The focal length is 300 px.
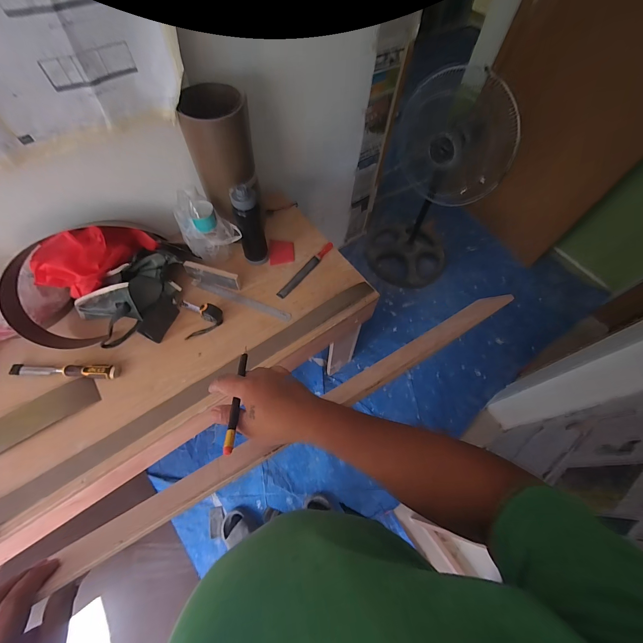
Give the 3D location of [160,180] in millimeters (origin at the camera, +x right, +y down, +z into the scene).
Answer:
(-472, -414, 872)

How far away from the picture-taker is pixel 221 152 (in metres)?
0.779

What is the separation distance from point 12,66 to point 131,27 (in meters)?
0.236

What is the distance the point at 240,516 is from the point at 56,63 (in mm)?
1416

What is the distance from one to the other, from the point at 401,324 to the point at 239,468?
1411mm

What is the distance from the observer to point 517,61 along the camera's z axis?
59.27 inches

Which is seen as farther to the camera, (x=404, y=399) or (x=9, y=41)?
(x=404, y=399)

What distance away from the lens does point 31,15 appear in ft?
1.703

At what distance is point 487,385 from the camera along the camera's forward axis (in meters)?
1.507

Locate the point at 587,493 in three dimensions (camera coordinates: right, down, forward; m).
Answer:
(0.561, 0.362, 0.626)

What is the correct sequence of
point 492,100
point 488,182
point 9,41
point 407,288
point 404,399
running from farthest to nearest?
point 407,288, point 404,399, point 488,182, point 492,100, point 9,41

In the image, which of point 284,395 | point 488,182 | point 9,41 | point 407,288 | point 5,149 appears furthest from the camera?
point 407,288

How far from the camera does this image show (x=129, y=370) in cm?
80.7

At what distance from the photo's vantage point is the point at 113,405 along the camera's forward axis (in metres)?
0.764

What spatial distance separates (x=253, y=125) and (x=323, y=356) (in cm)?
101.0

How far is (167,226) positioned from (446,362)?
139.0 centimetres

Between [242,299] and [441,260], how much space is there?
1381mm

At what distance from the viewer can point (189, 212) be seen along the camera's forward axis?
0.812m

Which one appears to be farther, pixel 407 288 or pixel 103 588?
pixel 407 288

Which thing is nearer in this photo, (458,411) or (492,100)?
(492,100)

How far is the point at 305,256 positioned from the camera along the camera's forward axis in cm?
101.8

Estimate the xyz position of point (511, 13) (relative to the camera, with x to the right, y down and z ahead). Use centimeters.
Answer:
(95.4, -154.9, 149.3)

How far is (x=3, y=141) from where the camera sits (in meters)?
0.623
